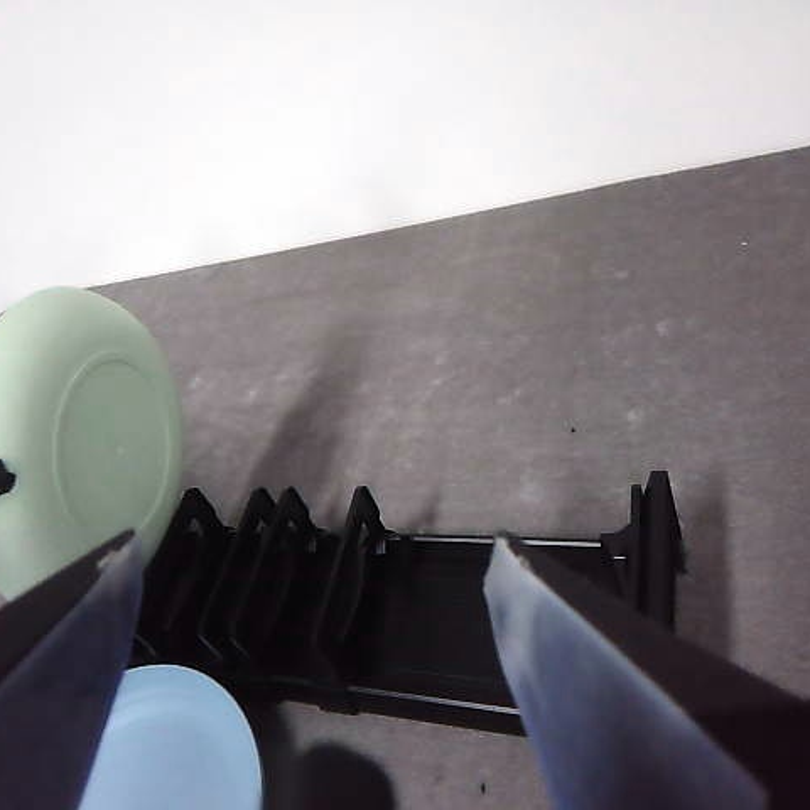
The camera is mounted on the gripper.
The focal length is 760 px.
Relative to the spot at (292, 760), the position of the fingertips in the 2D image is higher.
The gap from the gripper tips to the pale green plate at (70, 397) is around 32.5 cm.
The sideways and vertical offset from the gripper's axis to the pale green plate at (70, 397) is 13.8 cm left and 7.9 cm down.
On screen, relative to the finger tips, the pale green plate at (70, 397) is higher.
